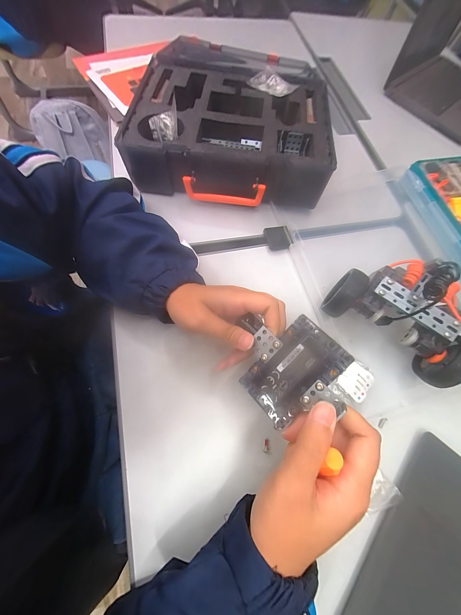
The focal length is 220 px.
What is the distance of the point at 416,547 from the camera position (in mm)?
222

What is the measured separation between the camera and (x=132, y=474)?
0.238 metres

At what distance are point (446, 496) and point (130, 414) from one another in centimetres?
35.6

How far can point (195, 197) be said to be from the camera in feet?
1.160

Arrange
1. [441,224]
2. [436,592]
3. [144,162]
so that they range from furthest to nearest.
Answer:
[441,224], [144,162], [436,592]

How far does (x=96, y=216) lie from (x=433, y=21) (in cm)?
81.0

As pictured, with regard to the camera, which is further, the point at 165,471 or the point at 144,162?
the point at 144,162

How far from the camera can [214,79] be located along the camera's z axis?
0.373 meters

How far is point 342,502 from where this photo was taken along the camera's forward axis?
0.465 feet

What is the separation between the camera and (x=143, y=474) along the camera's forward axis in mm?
240

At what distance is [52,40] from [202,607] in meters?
1.636

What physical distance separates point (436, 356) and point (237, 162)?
0.346 m

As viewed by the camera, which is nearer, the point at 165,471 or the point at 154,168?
the point at 165,471

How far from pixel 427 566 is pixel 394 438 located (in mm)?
107

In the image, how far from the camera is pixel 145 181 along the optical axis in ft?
1.148

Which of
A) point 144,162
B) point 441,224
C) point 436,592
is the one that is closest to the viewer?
point 436,592

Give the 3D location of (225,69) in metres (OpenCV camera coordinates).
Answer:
(-0.009, -0.429, 0.404)

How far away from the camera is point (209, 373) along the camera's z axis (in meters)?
0.281

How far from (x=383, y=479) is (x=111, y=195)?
46.0cm

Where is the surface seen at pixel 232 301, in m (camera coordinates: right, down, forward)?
(0.002, -0.005, 0.209)

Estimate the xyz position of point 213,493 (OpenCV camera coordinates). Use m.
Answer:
(-0.018, 0.196, 0.237)

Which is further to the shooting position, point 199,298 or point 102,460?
point 102,460

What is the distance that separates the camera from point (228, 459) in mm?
251
